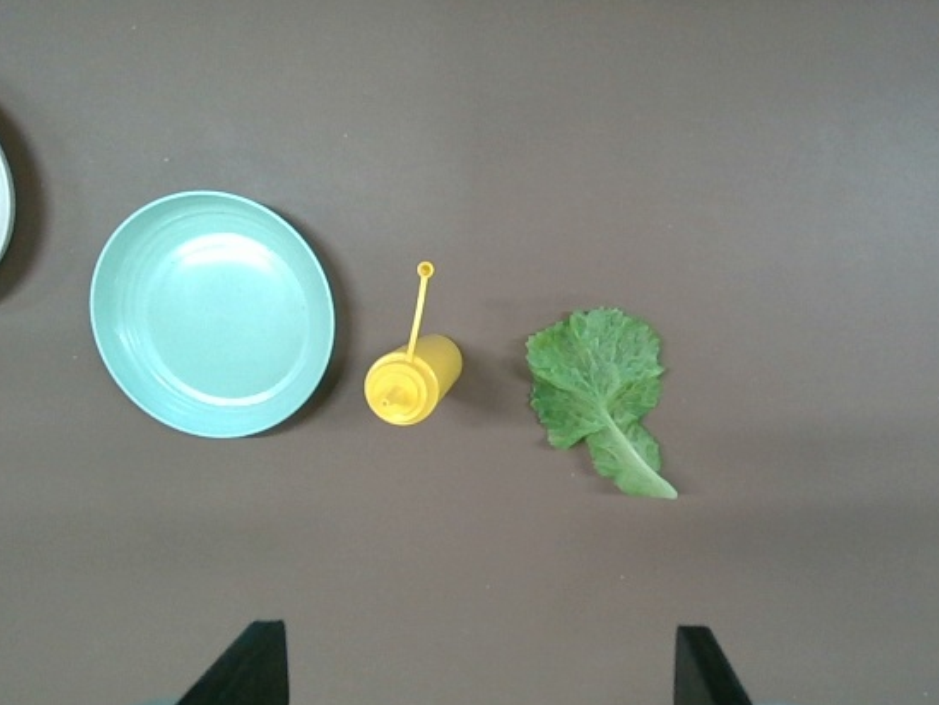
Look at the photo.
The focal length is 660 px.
Which sits closer to the frame's left border: the yellow squeeze bottle at <411, 379> or the green lettuce leaf?
The yellow squeeze bottle
Should a gripper that must stay clear of the yellow squeeze bottle at <411, 379> avoid moving left from the green lettuce leaf, as seen by the camera?
Yes
